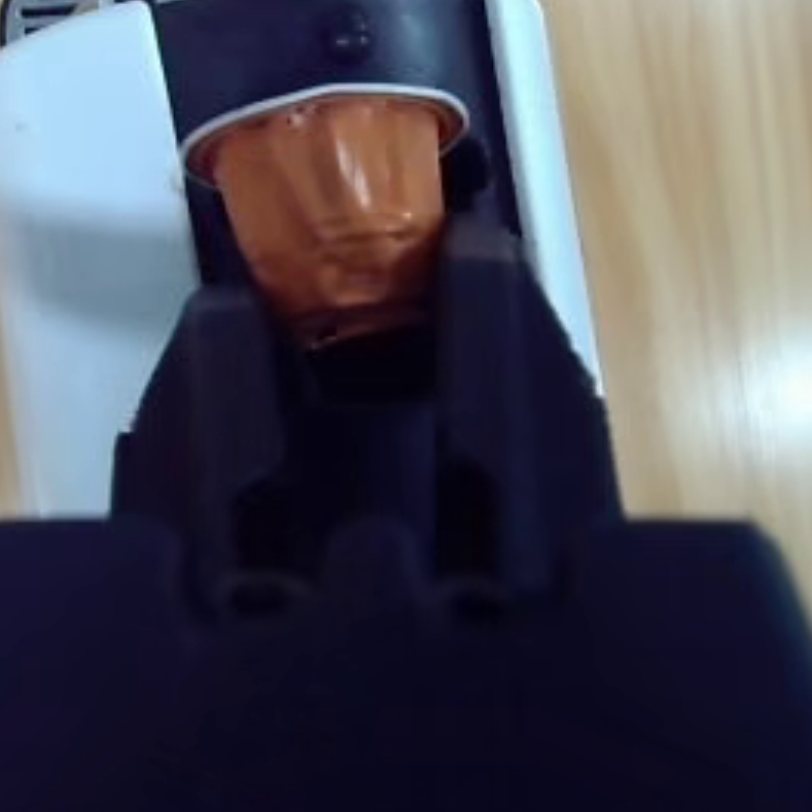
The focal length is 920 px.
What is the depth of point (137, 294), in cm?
12.8
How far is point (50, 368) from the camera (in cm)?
13.7
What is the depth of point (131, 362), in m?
0.130
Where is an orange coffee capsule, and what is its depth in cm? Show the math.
Position in the image: (331, 223)
Edge pixels: (313, 101), (392, 328)
Size in the image = √((392 − 313)² + (328 − 101)²) = 240 px
Physical size ≈ 3.0 cm
Distance from the camera = focal length × physical size / size in the image = 920 × 3.0 / 240 = 11.5 cm
